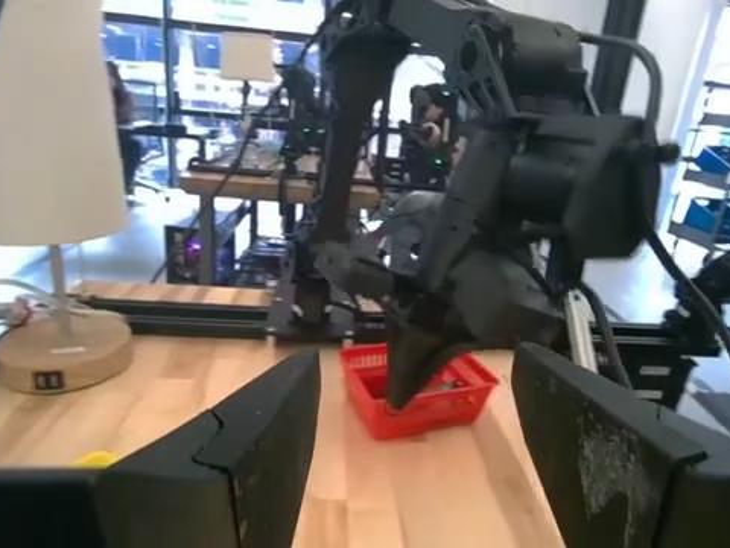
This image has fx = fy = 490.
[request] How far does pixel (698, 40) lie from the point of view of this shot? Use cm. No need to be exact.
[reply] Approximately 375 centimeters.
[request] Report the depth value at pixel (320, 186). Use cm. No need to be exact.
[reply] 60 centimeters or so.
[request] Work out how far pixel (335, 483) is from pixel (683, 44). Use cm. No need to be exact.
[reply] Approximately 461 centimeters.
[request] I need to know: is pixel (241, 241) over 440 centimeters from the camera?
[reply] No.
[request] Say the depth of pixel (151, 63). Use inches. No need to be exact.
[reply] Looks like 159 inches.
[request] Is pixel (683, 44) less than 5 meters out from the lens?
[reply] Yes.
